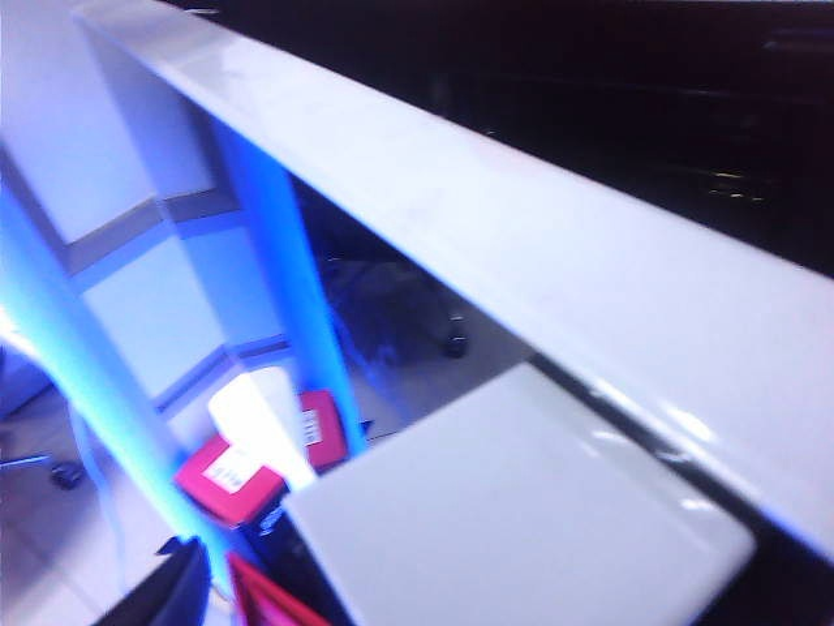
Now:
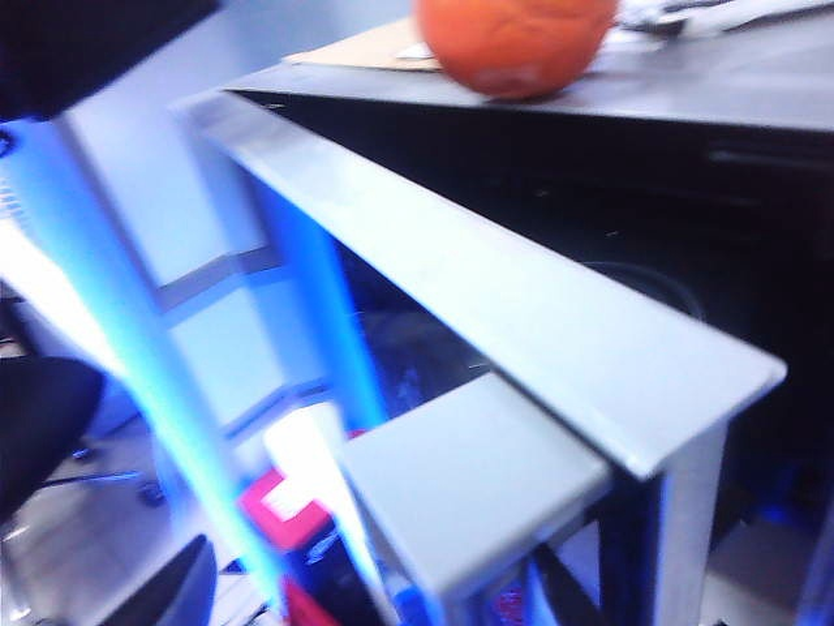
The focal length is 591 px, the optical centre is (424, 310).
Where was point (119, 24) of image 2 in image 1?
out of view
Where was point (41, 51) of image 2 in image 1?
out of view
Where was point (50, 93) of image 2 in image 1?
moved
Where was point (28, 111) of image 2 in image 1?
out of view
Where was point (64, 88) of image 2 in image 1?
moved
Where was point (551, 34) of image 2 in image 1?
out of view
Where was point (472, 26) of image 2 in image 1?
out of view
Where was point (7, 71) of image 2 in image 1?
out of view
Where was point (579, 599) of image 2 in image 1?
on the gripper
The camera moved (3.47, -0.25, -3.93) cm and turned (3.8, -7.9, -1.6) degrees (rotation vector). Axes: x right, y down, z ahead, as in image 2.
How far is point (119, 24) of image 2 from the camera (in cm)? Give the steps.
Same point in image 1: out of view, so can't triangulate
Depth by eye ≈ 22.6 cm
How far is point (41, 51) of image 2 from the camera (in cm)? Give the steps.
Same point in image 1: out of view, so can't triangulate
Depth by eye ≈ 21.8 cm
